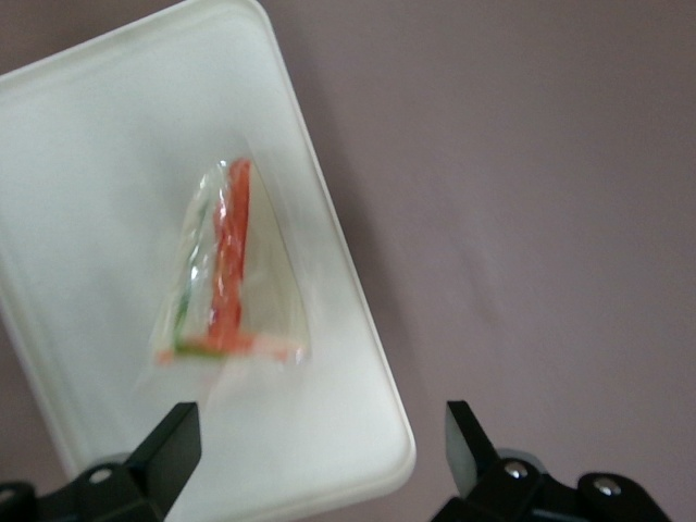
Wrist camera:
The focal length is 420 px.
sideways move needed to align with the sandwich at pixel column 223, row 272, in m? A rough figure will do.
left 0.07 m
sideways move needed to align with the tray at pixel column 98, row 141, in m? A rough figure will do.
left 0.18 m
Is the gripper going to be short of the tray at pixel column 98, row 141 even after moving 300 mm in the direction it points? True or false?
false
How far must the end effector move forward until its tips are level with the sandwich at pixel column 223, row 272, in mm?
approx. 110 mm
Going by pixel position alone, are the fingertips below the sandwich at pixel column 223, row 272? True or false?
true
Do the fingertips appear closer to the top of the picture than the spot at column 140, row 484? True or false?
true
